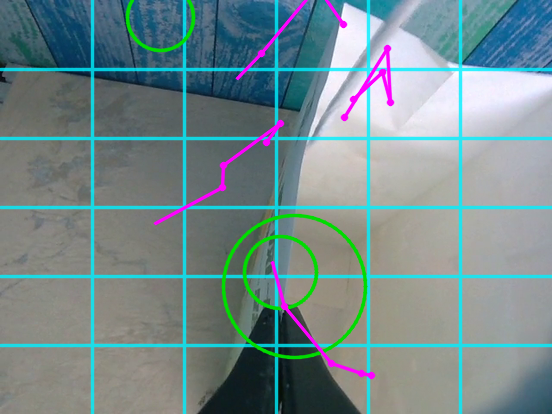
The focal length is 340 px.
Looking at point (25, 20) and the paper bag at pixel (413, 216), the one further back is point (25, 20).
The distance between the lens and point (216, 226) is thirty-seven centimetres.
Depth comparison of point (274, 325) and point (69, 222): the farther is point (69, 222).
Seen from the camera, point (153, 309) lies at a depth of thirty-two centimetres.
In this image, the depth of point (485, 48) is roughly thirty-seven centimetres.
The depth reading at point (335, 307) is thirty-five centimetres.
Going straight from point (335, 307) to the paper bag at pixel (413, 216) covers thirteen centimetres.
